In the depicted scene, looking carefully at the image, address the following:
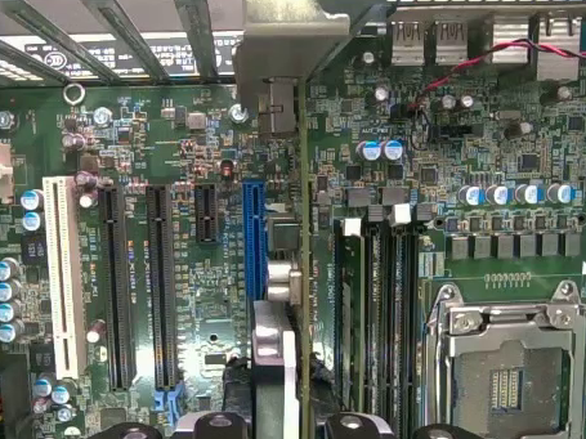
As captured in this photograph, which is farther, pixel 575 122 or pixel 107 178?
pixel 575 122

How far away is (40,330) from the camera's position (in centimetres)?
25.5

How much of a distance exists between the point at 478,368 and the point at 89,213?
24.0 cm

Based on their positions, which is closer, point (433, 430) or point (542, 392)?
point (433, 430)

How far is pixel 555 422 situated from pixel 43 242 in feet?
1.031

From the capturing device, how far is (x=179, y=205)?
275mm

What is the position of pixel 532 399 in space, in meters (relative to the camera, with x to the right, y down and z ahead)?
(0.143, 0.108, 0.312)

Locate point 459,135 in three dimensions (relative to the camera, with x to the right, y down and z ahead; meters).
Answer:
(0.092, -0.047, 0.291)

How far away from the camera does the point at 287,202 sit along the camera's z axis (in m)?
0.282

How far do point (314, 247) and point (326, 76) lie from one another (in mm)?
94

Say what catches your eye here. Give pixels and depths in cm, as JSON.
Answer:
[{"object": "gpu", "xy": [274, 428], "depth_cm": 13.0}]

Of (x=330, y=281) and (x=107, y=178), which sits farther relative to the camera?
(x=330, y=281)

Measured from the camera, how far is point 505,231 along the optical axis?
29.8 cm

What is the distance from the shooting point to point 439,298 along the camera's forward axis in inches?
11.67

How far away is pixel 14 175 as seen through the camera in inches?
10.00

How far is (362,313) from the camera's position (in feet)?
0.957

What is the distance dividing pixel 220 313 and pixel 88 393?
3.44 inches

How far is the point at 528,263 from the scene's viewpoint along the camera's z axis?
30.3 cm
